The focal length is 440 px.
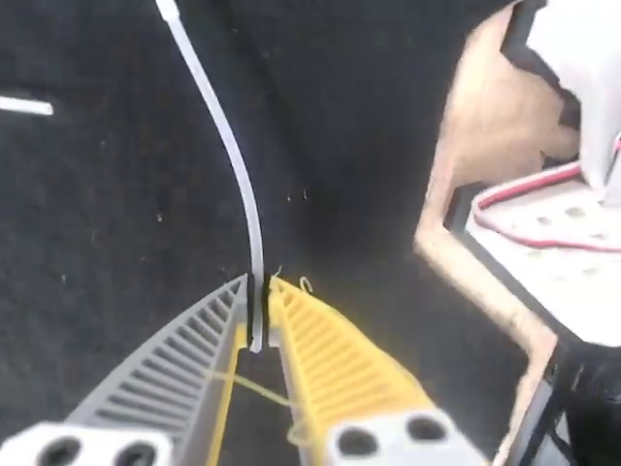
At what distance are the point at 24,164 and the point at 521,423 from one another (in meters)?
0.201

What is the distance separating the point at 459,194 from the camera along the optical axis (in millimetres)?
144

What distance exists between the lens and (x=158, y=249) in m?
0.157

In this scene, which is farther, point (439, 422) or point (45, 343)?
point (45, 343)

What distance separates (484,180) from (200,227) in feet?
0.317

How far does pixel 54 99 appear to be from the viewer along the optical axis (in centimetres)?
14.9

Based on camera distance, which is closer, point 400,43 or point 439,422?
point 439,422

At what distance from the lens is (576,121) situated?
13.8cm

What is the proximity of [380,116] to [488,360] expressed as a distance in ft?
0.310

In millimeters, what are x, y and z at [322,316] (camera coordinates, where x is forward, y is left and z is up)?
(114, -7, -23)

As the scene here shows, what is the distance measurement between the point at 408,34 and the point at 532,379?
12.7 cm

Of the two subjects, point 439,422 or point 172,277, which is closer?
point 439,422

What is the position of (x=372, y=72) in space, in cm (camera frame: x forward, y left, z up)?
(14.1, -2.4, 4.9)

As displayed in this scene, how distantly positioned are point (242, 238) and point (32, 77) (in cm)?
8.8

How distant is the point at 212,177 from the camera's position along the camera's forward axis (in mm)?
150

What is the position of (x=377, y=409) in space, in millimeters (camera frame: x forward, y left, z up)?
(83, -15, -34)

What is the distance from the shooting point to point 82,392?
0.172m

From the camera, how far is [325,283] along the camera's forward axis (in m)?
0.155

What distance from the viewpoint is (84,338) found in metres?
0.166

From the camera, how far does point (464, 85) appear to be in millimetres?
139

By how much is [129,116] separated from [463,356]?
143 millimetres
